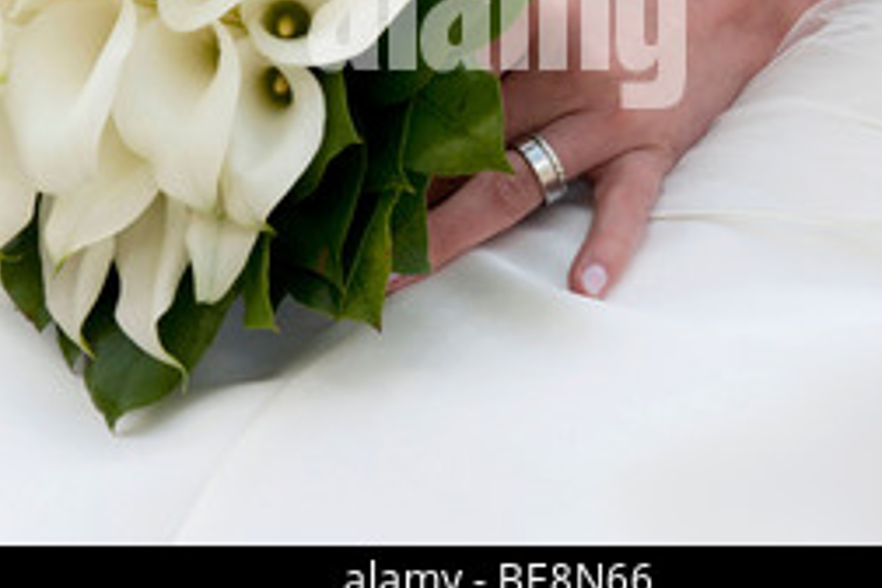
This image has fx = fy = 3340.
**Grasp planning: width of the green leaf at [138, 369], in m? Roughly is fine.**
Looks like 0.04 metres.

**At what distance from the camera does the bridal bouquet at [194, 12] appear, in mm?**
Its depth is about 1195 millimetres.

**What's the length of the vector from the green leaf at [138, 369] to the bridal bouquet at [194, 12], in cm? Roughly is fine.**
About 14 centimetres.

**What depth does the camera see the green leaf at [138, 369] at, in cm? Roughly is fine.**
Somewhere near 125 centimetres.

